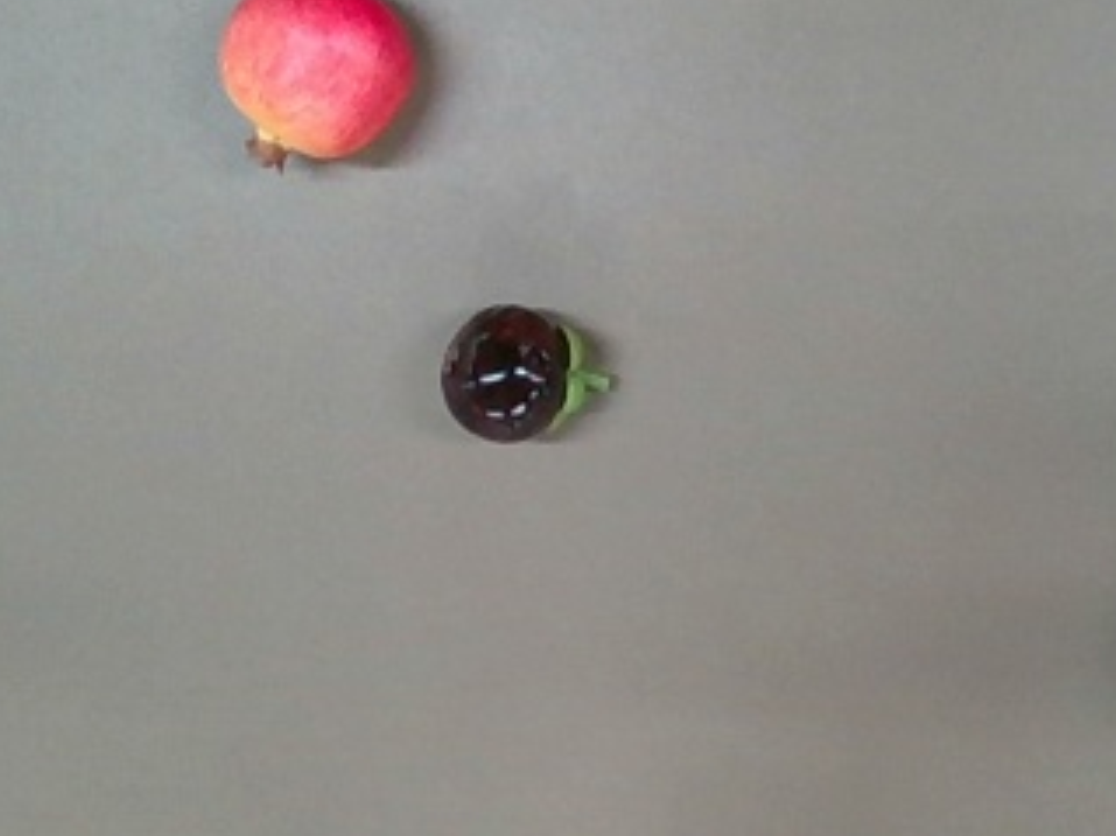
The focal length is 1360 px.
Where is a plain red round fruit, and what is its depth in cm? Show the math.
Position in the image: (313, 57)
Opposite edges: (230, 91), (409, 31)
Size in pixels = sqrt((409 - 230)**2 + (91 - 31)**2) = 189 px
Physical size ~ 8.0 cm
Depth = focal length * physical size / size in pixels = 1360 * 8.0 / 189 = 57.6 cm
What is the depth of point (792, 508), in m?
0.653
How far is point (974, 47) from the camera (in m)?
0.606
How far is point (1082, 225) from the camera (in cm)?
61.9
